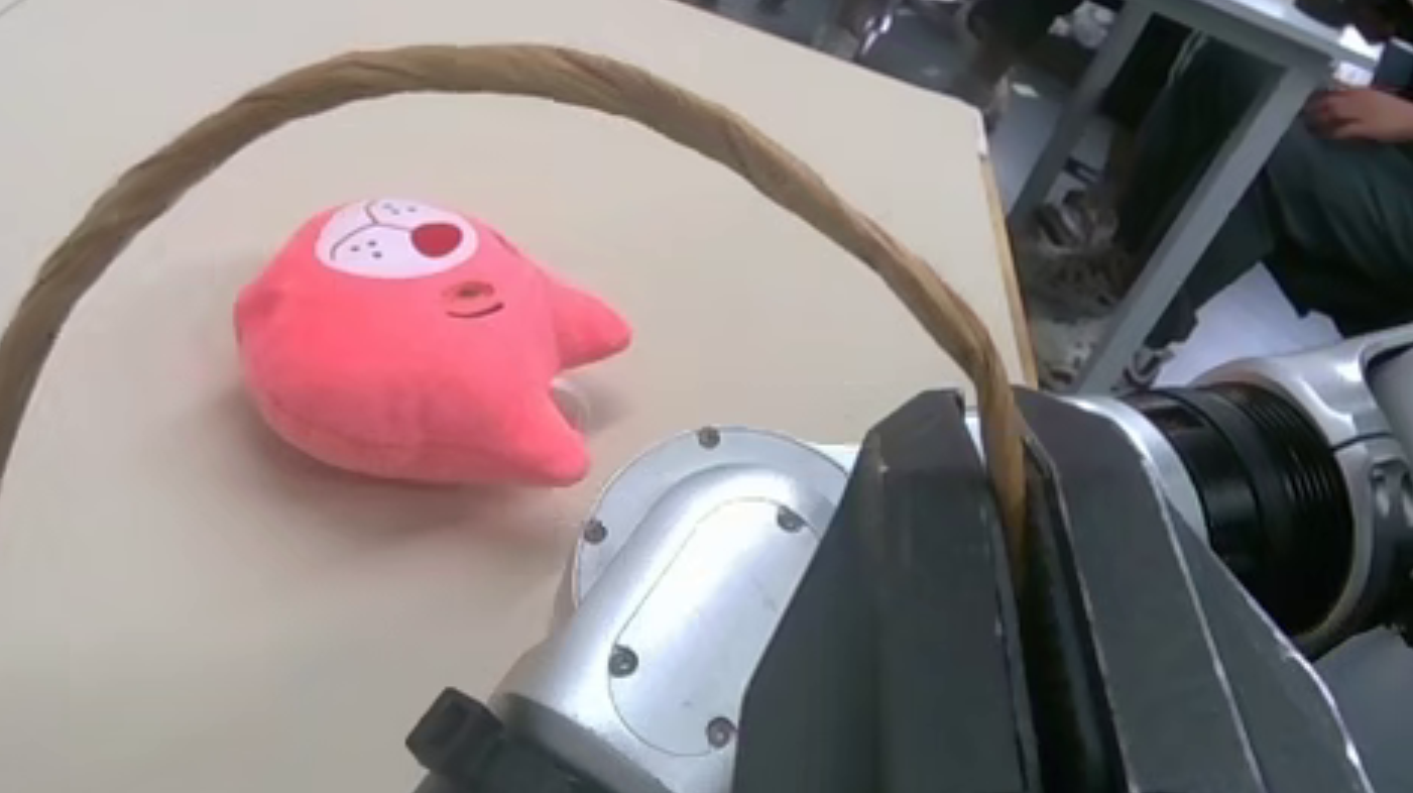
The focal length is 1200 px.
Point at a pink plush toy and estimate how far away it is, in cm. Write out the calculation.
Position in the image: (403, 340)
Opposite edges: (247, 291), (549, 389)
Size in the image = √((549 − 247)² + (389 − 291)²) = 318 px
Physical size ≈ 8.3 cm
Depth = focal length × physical size ÷ size in the image = 1200 × 8.3 ÷ 318 = 31.3 cm
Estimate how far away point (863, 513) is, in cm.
7.4
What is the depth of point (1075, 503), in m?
0.074
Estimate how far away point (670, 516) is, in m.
0.202
